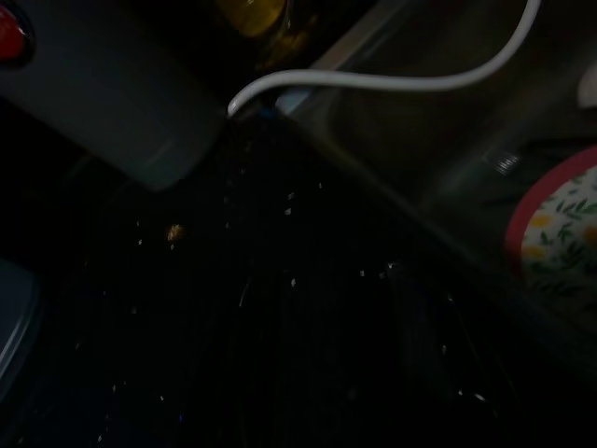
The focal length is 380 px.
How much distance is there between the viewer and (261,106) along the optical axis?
34.9 centimetres

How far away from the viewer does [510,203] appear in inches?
14.43

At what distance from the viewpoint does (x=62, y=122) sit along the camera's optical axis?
290 millimetres

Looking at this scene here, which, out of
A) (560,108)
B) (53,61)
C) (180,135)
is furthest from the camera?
(560,108)

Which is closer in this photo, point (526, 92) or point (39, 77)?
point (39, 77)

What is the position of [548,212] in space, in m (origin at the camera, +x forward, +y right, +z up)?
(0.329, 0.213, 0.008)

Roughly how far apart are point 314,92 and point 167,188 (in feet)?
0.531

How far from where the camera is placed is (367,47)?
35.1 cm

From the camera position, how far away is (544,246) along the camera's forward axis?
0.318m

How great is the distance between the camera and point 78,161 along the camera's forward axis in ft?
1.399

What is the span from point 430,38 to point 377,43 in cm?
5.3

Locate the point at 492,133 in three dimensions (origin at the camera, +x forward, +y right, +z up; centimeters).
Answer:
(41.3, 20.7, 9.7)

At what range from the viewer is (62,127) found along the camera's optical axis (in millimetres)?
295

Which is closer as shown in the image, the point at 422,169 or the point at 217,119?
the point at 217,119

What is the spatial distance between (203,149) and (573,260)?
0.317 metres

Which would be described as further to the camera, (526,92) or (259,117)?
(526,92)

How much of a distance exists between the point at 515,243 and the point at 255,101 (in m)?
0.267

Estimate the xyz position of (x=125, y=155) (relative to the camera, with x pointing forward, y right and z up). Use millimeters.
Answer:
(315, -149, 56)

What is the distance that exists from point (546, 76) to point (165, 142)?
0.398 m

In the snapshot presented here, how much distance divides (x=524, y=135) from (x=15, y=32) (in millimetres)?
451

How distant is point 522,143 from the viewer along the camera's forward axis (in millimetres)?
400

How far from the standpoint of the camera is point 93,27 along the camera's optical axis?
0.264m

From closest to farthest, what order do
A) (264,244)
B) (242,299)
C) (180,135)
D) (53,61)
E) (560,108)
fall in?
1. (242,299)
2. (264,244)
3. (53,61)
4. (180,135)
5. (560,108)
